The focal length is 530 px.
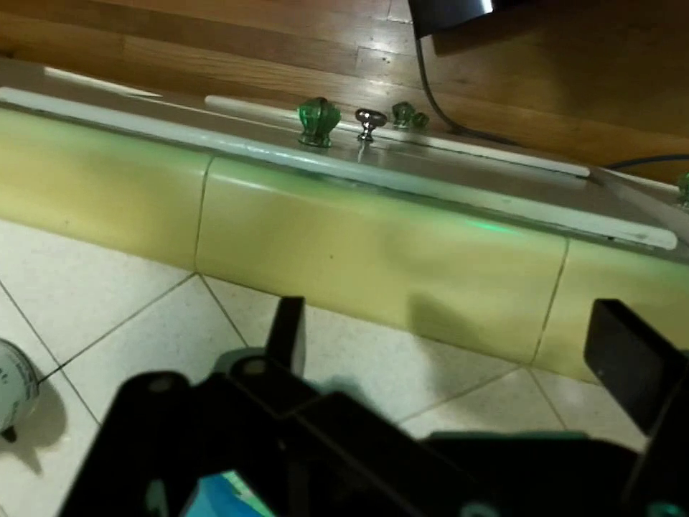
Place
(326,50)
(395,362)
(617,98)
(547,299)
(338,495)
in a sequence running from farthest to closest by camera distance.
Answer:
(326,50), (617,98), (395,362), (547,299), (338,495)

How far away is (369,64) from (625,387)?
101.1 centimetres

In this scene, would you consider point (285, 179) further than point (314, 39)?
No

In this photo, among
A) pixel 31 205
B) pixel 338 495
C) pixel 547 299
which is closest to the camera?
pixel 338 495

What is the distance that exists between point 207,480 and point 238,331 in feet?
0.274

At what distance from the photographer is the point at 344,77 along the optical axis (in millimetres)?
1076

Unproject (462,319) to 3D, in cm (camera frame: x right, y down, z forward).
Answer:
(4.9, 2.5, 21.7)

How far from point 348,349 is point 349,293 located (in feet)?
0.093

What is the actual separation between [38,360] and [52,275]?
0.053 meters

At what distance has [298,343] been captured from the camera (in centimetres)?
13.6

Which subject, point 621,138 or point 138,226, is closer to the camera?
point 138,226

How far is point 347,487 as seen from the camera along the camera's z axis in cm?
8.3

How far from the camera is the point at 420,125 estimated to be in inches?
33.32

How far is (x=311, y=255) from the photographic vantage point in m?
0.227

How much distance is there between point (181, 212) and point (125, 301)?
0.062m

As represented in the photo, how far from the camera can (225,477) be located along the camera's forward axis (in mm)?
263

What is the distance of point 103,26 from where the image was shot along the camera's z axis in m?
1.210

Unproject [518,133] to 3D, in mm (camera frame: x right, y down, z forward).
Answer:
(335, -240, 1016)

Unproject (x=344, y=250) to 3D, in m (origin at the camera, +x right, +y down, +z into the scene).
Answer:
(0.000, -0.003, 0.222)

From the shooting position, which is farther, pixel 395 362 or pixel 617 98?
pixel 617 98

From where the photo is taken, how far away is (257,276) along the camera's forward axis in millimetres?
236

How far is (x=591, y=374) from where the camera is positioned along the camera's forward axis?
21.0cm

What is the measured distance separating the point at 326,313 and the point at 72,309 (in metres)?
0.138
